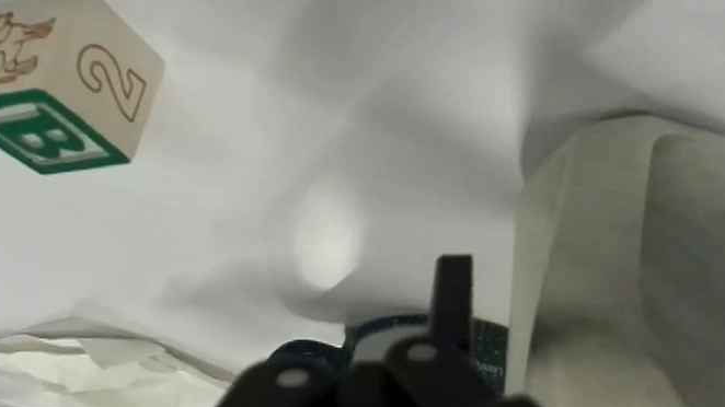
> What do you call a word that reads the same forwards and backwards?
A word that reads the same both ways is called a palindrome.
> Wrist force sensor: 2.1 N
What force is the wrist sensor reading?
2.1 N
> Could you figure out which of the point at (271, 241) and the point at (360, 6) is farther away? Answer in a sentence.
The point at (271, 241) sits farther back.
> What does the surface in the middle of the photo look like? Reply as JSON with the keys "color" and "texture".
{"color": "white", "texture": "smooth with soft wrinkles"}
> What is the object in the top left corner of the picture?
It is a wooden toy block with letters and numbers on its faces.
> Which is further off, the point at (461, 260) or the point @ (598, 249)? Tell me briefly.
Probably the point @ (598, 249).
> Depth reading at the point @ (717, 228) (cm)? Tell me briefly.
Around 18.2 cm.
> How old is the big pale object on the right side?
The photo doesn't show how old it is, so I can't tell.
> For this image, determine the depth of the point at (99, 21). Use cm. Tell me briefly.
Looks like 20.0 cm.
